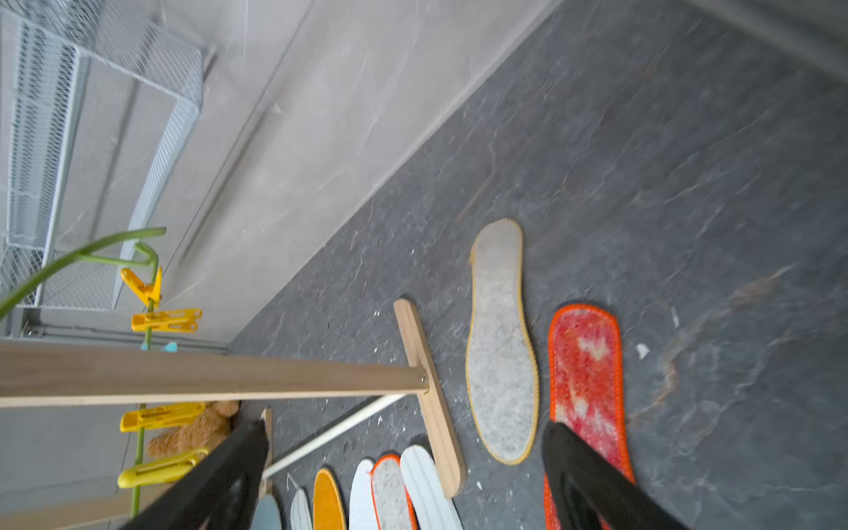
Q: State the distance between the gripper fingertips and the felt insole near (501, 374). Answer in meters. Roughly is fine. Format: JSON
A: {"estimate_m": 0.23}
Q: Need the left-right offset of the yellow clip near (178, 414) wrt the fingertips. Answer in meters. Roughly is fine. Format: JSON Positive means right.
A: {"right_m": -0.20}
Q: Question for the scene: gripper goes 0.06 m ahead in its facing direction — is the yellow clip near (178, 414) still beyond it? Format: JSON
A: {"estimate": true}
